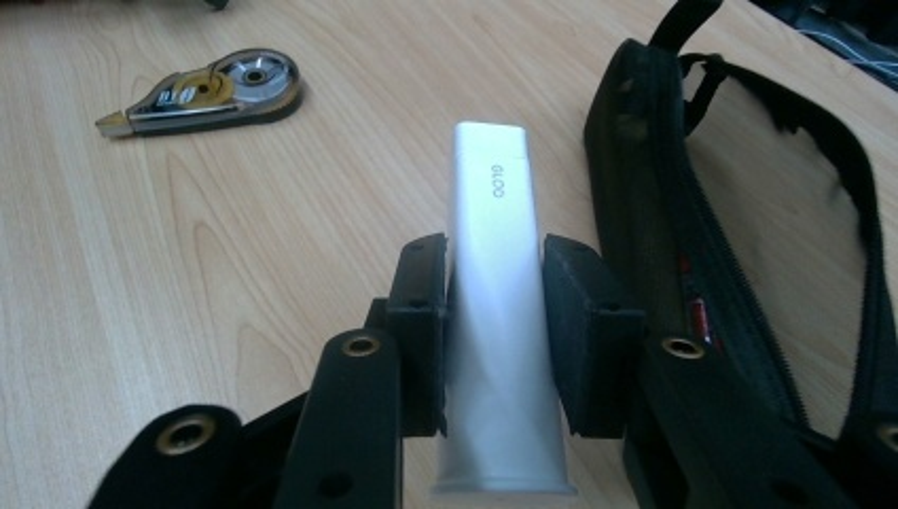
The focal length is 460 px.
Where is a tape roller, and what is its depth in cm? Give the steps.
Position in the image: (212, 92)
Edge pixels: (194, 72), (202, 128)
Apparent size = sqrt((202 - 194)^2 + (128 - 72)^2) = 57 px
Actual size: about 3.1 cm
Depth = focal length * actual size / apparent size = 460 * 3.1 / 57 = 25.0 cm
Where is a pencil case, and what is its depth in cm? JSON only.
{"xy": [683, 198], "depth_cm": 14.6}
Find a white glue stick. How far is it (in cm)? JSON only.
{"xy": [492, 308], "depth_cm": 9.5}
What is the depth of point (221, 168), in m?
0.231
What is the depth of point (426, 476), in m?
0.163
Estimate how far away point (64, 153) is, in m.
0.225
